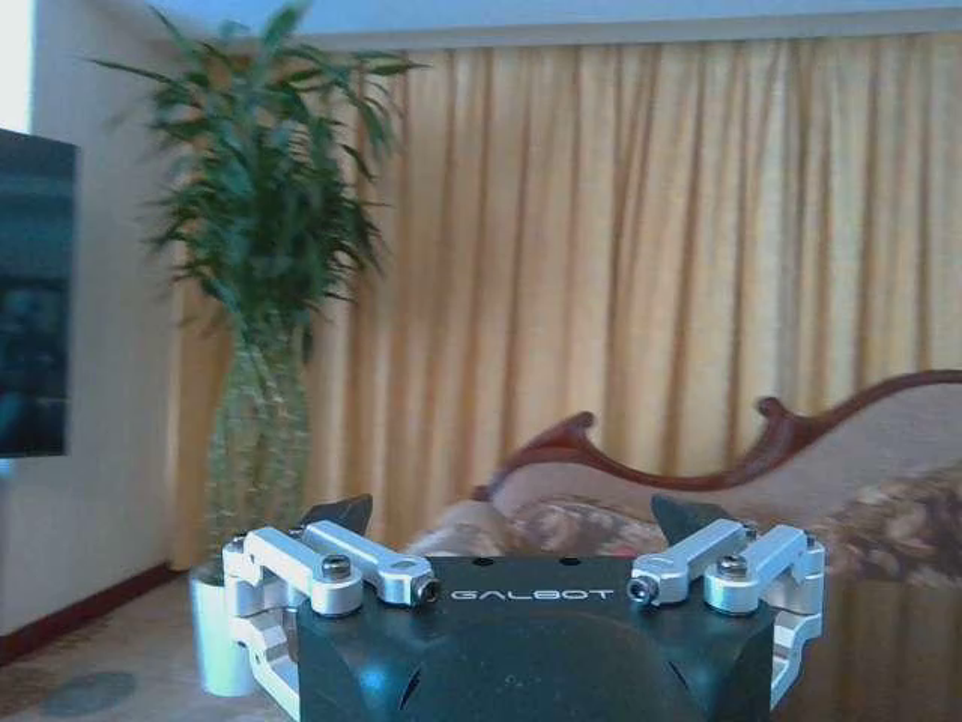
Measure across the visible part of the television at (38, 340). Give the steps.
Real span ≈ 94.4 cm
Edge pixels: (38, 137), (38, 455)
Span in pixels = 455 - 137 = 318 px
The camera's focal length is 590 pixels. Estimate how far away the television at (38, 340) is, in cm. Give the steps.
Depth = focal length × real span / span in pixels = 590 × 94.4 / 318 = 175.1 cm
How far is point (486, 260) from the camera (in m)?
2.460
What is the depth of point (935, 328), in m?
2.227
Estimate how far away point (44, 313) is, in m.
1.754
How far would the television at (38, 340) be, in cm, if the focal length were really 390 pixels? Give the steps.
Depth = focal length × real span / span in pixels = 390 × 94.4 / 318 = 115.8 cm
